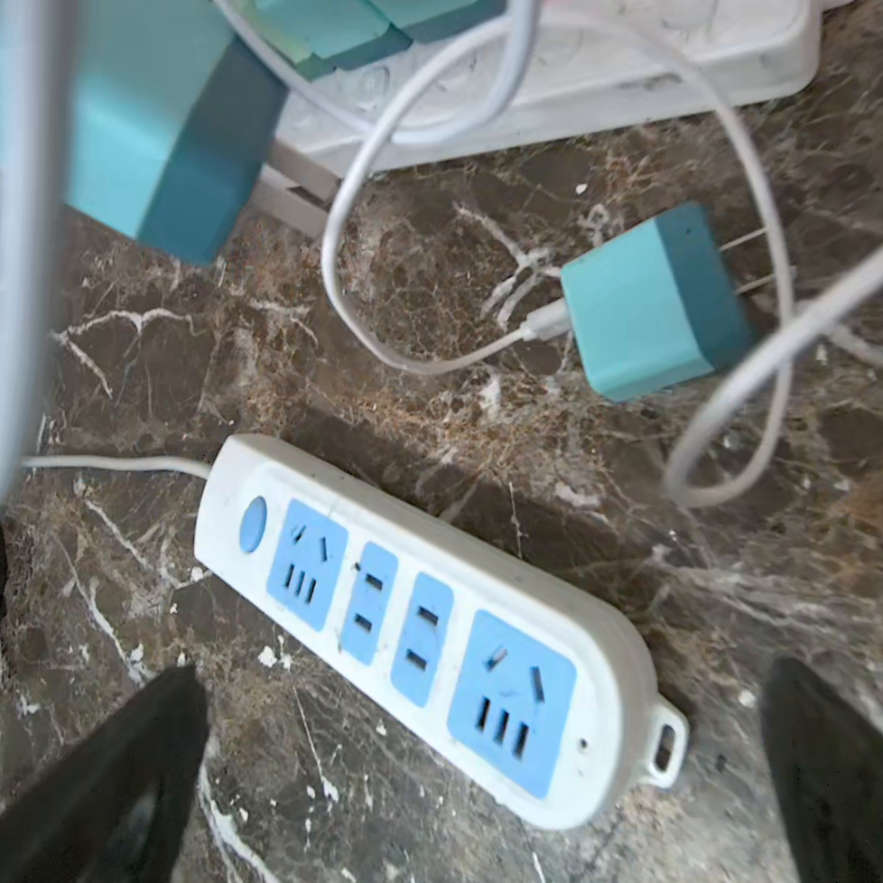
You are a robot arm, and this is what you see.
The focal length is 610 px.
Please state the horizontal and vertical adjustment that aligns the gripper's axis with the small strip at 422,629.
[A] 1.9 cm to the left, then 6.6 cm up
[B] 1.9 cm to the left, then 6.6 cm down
[B]
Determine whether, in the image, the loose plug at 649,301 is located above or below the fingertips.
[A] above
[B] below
[A]
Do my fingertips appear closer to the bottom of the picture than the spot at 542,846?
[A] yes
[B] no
[B]
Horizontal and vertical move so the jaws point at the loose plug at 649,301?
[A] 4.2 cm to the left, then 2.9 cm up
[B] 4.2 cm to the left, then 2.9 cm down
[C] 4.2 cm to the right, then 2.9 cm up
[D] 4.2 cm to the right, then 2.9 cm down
[C]
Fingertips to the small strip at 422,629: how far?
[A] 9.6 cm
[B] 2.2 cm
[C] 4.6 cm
[A]
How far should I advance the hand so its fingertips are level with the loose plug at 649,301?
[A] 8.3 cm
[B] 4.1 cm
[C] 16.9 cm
[A]
